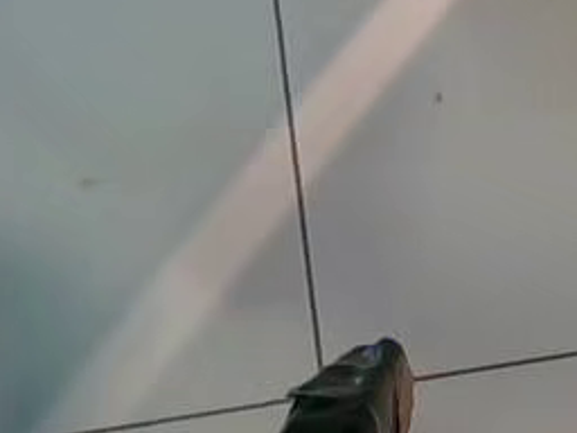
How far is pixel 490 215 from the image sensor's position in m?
0.70

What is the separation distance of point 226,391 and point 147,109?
0.809ft

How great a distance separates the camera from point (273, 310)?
73.7 centimetres

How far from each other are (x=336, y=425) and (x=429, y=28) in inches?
27.81

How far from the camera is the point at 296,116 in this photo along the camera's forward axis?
2.519ft

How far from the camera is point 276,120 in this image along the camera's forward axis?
771mm

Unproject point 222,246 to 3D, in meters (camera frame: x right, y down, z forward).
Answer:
(-0.051, 0.026, 0.762)

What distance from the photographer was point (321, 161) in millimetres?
753

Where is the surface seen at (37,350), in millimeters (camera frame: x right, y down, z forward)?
(-202, 112, 798)

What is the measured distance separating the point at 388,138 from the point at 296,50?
11.1 centimetres

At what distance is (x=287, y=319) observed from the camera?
0.73m

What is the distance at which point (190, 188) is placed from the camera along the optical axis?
0.78 metres

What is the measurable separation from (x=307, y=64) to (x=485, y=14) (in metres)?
0.15

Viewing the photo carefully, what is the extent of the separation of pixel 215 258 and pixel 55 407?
179 millimetres

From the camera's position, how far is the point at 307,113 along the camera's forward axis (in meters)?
0.77

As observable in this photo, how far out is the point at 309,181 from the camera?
2.467ft

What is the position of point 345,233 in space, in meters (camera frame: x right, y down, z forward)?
(0.047, 0.014, 0.734)
